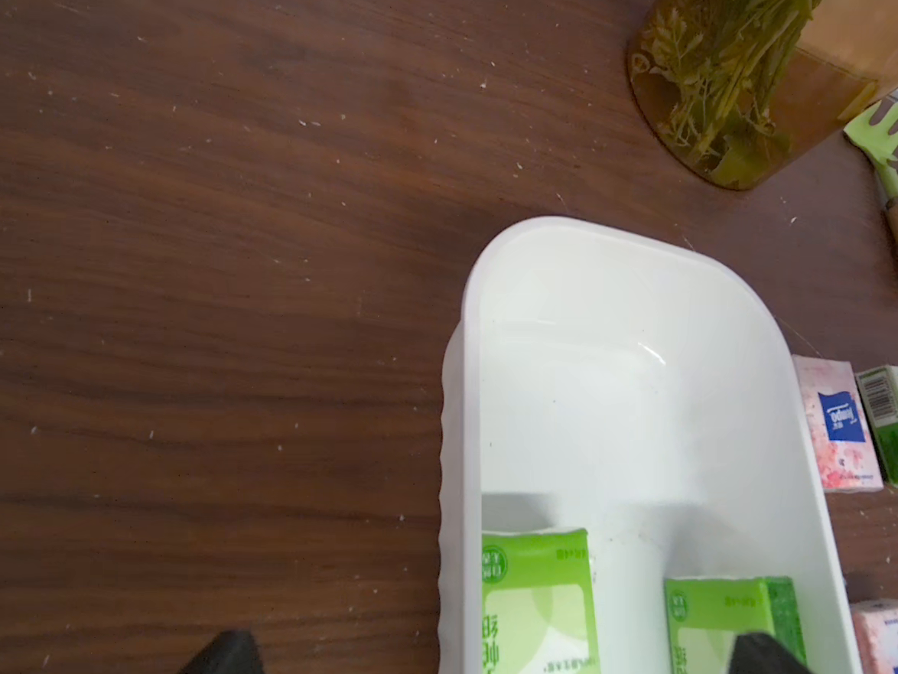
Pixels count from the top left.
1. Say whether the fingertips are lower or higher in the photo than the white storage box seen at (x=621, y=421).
The fingertips are lower in the photo.
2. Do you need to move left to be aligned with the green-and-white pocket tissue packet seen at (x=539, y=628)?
no
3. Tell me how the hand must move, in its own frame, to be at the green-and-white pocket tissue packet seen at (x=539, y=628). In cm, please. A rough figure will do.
It's 1 centimeter right, 8 centimeters down and 6 centimeters forward.
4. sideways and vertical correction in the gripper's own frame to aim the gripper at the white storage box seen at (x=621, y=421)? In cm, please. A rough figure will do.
Aligning the claw with the white storage box seen at (x=621, y=421) in the gripper frame takes 6 centimeters right and 6 centimeters down.
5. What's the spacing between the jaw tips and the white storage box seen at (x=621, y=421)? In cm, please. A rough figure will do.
Looks like 19 centimeters.
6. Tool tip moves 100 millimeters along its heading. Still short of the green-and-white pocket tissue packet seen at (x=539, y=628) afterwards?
no
